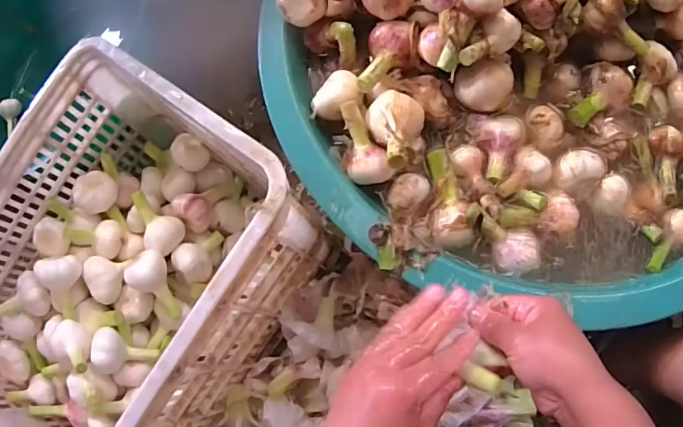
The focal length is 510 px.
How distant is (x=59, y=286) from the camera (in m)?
0.597

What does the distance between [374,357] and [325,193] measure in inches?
8.98

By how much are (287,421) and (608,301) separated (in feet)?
1.308

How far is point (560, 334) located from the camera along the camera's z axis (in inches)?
12.80

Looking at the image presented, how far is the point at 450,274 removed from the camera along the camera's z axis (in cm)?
47.3

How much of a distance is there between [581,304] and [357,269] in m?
0.309

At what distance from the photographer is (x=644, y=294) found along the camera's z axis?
1.425ft

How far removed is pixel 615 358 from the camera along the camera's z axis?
0.551 metres

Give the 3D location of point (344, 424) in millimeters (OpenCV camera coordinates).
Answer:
(1, 140, 314)

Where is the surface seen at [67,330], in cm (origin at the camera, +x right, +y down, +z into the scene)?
(-34.9, 15.6, 57.1)

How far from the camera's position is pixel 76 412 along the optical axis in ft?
2.104

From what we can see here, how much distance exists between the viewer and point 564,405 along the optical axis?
1.026ft

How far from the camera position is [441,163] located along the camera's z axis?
0.543 m

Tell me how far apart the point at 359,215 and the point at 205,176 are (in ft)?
0.974

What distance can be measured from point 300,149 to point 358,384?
0.946ft

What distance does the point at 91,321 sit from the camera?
0.610m

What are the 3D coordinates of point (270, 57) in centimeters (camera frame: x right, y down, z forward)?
(-8.4, -18.2, 57.2)
